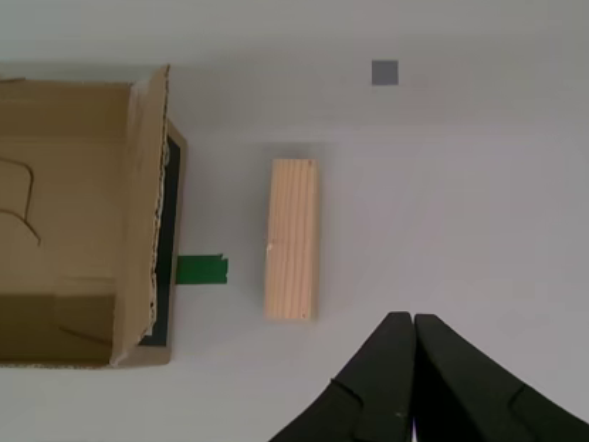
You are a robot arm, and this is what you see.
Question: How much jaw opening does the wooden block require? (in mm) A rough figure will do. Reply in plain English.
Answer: Just about 38 millimeters.

